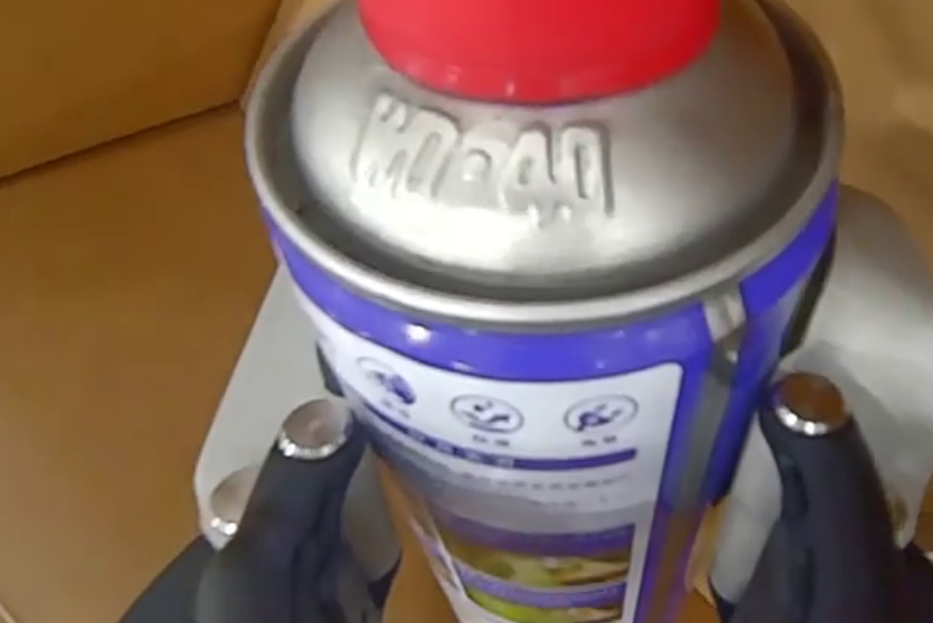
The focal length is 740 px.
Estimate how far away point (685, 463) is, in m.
0.08
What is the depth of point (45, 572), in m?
0.16
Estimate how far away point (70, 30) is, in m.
0.18
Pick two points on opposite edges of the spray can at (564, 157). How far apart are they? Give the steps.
Physical size ≈ 5.6 cm
Edge pixels: (249, 157), (837, 157)
Apparent size = 837 - 249 = 588 px
